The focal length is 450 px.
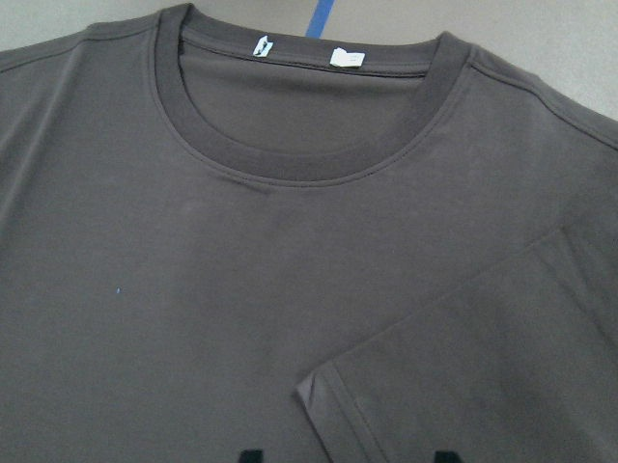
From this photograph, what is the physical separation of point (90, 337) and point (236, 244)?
93mm

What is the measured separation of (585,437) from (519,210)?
10.9 centimetres

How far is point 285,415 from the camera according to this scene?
8.55 inches

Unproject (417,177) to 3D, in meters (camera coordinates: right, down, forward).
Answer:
(0.059, -0.029, 0.246)

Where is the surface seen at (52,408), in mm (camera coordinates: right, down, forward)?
(-135, 93, 232)

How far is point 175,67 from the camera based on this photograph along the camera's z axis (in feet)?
0.958

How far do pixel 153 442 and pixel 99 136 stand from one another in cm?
18.5

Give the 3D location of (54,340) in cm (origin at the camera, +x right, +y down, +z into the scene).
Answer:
(-14.0, 6.1, 24.4)

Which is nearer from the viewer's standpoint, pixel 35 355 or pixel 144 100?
pixel 35 355

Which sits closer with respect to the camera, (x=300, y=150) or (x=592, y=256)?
(x=592, y=256)

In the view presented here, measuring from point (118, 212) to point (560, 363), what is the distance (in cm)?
24.8

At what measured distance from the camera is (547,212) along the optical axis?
231 mm

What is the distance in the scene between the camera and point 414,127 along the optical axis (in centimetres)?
25.6

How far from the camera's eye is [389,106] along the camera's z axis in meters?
0.263

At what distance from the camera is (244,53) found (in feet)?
0.944

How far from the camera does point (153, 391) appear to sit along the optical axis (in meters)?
0.229

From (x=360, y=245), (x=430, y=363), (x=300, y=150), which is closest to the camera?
(x=430, y=363)

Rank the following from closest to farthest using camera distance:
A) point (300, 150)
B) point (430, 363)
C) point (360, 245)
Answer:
point (430, 363) < point (360, 245) < point (300, 150)

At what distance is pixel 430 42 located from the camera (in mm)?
271

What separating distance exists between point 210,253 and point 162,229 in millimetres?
33

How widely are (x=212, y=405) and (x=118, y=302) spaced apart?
0.078 metres

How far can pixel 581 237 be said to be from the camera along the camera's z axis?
225 millimetres

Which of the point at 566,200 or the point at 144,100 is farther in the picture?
the point at 144,100
